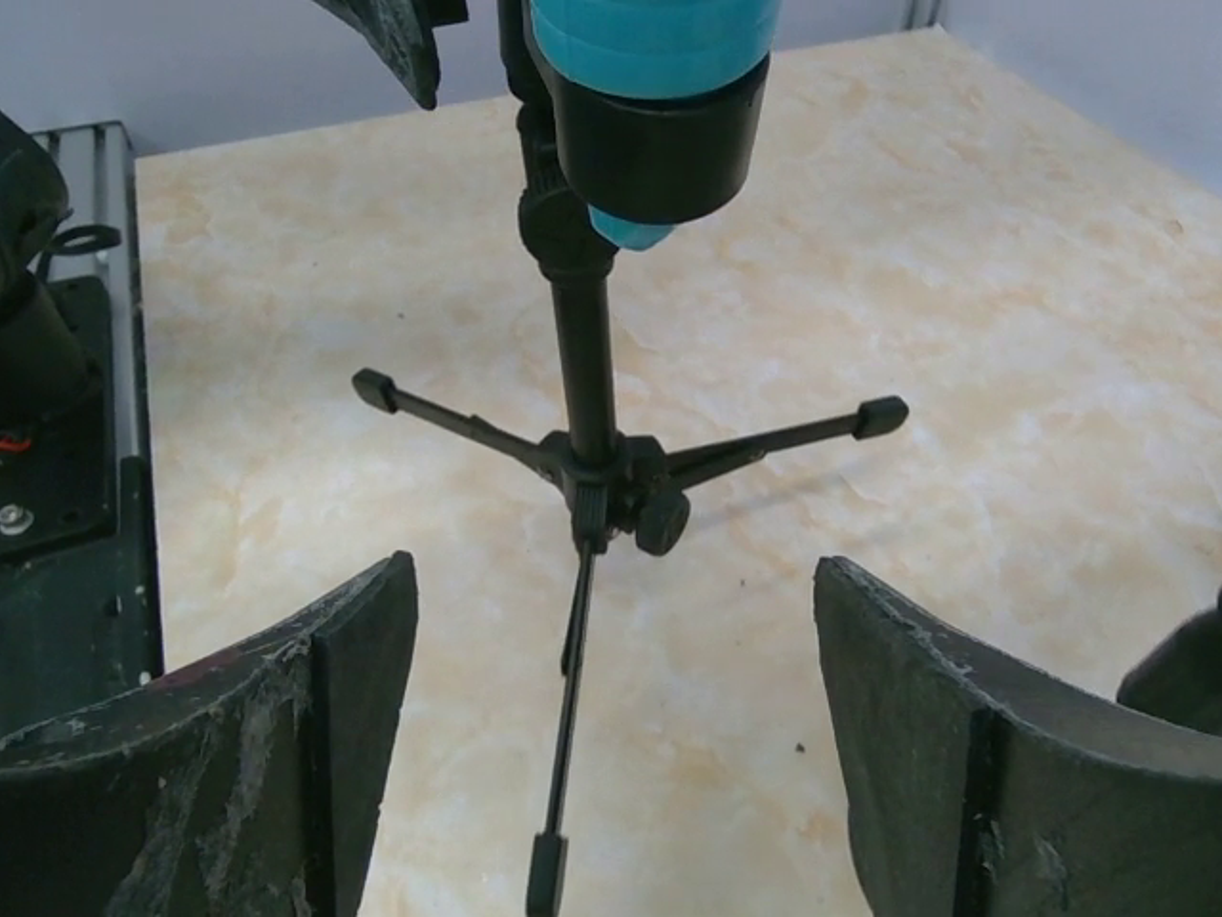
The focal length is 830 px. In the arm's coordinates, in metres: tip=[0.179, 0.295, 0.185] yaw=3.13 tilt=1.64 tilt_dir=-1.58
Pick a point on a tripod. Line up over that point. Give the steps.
Tripod: at (617, 476)
Going straight down, the gripper lands at: (603, 890)
Gap right in the image ≈ 0.001 m
Gap up in the image ≈ 0.079 m
Image right, in the arm's axes = (cos(yaw), sin(yaw)) = (cos(3.13), sin(3.13)) = (-1.000, 0.012)
Image up, in the arm's axes = (-sin(yaw), cos(yaw)) = (-0.012, -1.000)
Move = gap right · image right + gap up · image up = 0.001 · (-1.000, 0.012) + 0.079 · (-0.012, -1.000) = (-0.002, -0.079) m
New position = tip + move = (0.179, 0.295) + (-0.002, -0.079) = (0.177, 0.216) m
Length of the move = √((-0.002)² + (-0.079)²) = 0.079 m
Lined up before the move (within 0.02 m)? 0.079 ≥ 0.02, so no
